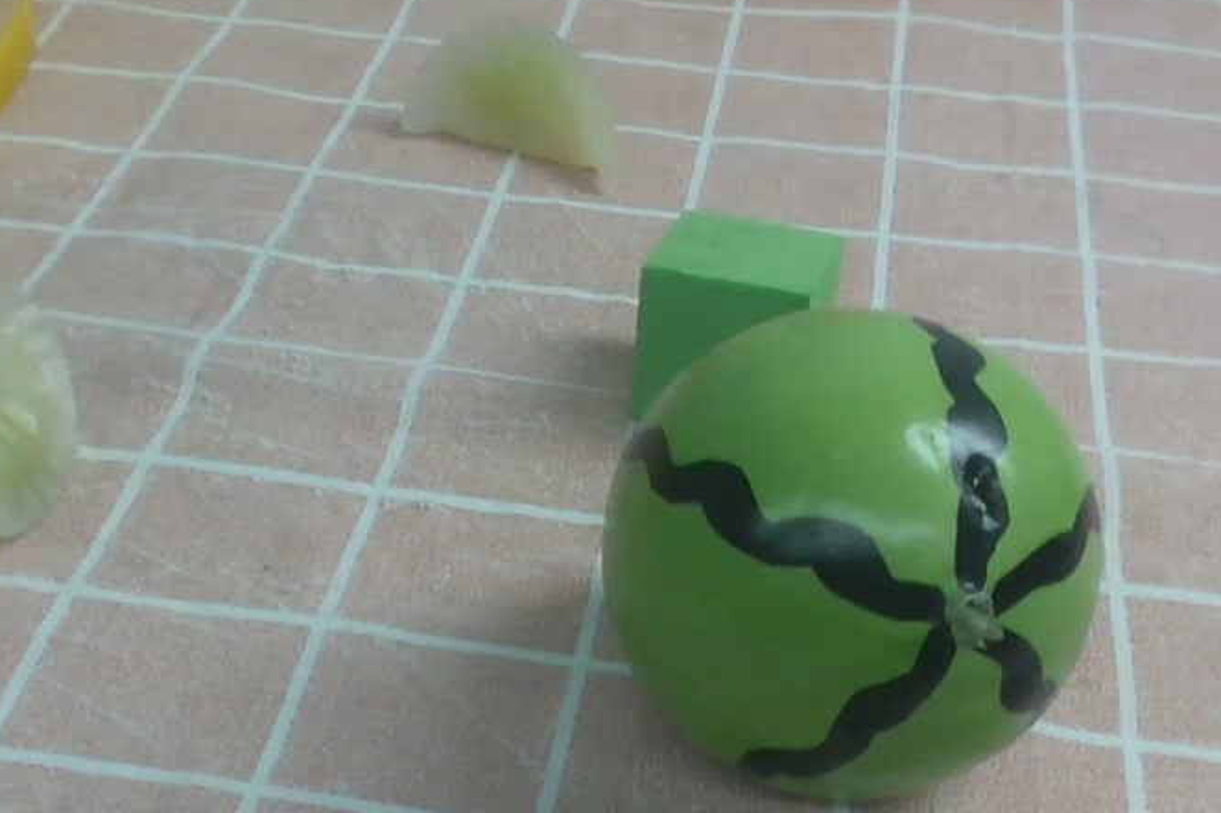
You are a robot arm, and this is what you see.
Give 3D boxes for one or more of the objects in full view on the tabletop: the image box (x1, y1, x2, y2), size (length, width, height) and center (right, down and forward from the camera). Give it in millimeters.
green toy watermelon: [603, 308, 1101, 802]; [71, 44, 76]; [35, 32, 258] mm

